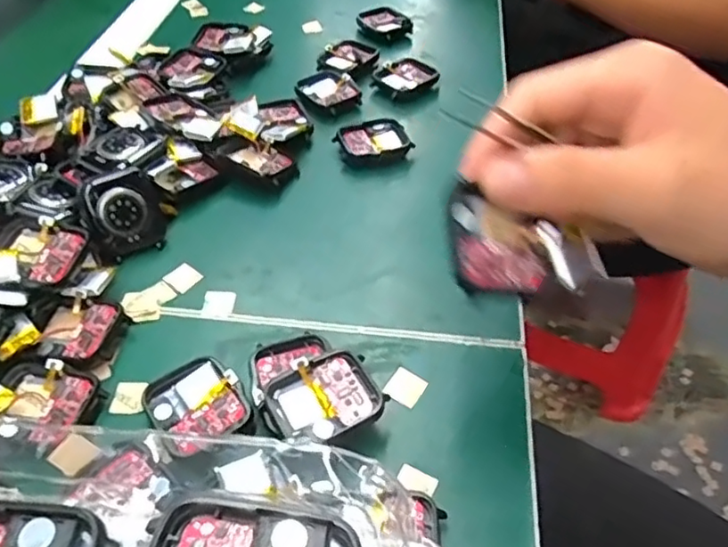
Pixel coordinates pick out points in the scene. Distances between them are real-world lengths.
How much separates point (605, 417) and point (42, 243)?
1.000m

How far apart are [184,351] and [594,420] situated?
3.079 feet

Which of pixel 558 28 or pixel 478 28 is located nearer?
pixel 478 28

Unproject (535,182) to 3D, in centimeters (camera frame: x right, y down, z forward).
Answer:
(5.8, -3.1, 20.4)

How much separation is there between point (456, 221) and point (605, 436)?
95.6 centimetres

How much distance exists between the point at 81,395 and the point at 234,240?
0.119 meters

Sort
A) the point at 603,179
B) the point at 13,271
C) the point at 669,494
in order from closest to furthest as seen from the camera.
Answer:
the point at 603,179 < the point at 13,271 < the point at 669,494

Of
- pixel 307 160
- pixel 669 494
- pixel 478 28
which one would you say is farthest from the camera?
pixel 478 28

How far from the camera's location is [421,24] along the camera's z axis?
0.519 meters

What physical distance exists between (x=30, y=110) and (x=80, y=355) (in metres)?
0.197

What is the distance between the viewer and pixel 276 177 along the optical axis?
36.4 cm

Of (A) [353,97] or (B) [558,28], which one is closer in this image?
(A) [353,97]

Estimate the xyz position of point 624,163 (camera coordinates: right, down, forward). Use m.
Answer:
(0.085, -0.036, 0.198)

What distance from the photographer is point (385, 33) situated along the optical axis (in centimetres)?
49.8

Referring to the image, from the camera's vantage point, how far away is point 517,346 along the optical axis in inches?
11.20

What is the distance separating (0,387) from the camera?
254mm

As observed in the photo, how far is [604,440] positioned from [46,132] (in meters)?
0.966

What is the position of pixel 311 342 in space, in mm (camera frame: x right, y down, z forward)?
(-24, 31, 273)

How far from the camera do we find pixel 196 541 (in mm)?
126

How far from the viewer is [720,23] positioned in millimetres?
485

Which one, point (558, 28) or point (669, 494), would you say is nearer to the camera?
point (669, 494)

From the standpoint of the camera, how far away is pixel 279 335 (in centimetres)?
28.8

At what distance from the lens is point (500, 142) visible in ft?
0.689
